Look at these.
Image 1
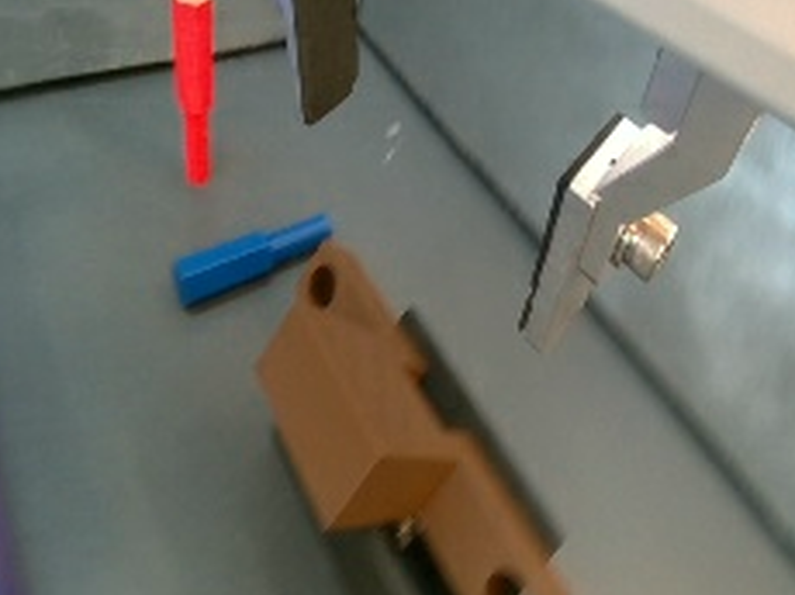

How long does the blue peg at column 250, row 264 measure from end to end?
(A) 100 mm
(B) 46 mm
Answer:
(A) 100 mm
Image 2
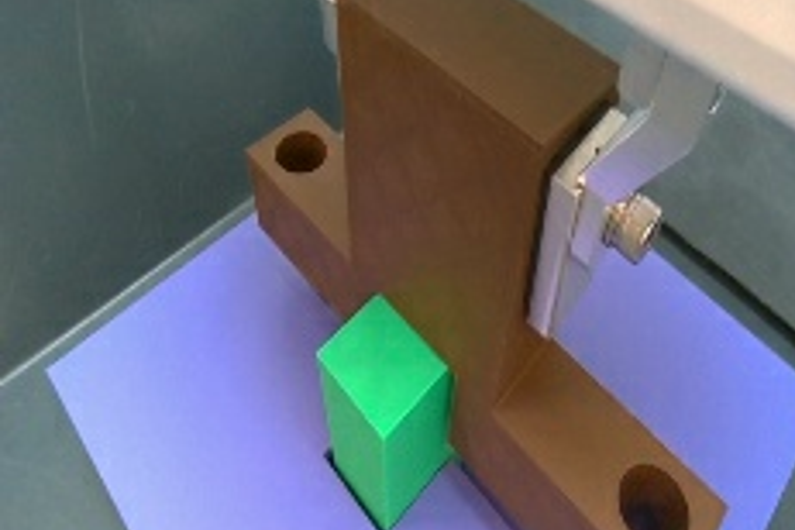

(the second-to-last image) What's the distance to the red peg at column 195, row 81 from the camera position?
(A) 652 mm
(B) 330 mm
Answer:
(B) 330 mm
